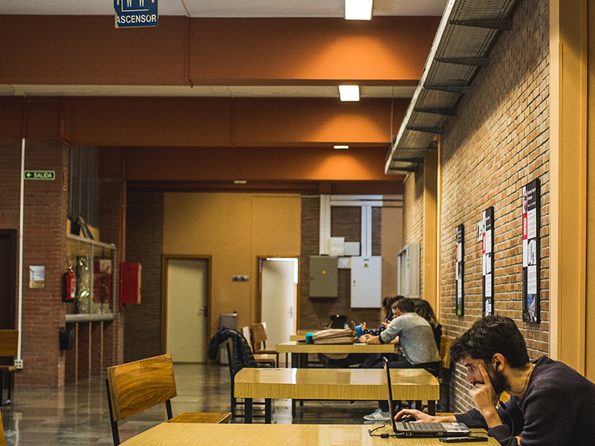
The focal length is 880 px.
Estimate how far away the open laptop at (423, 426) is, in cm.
285.5
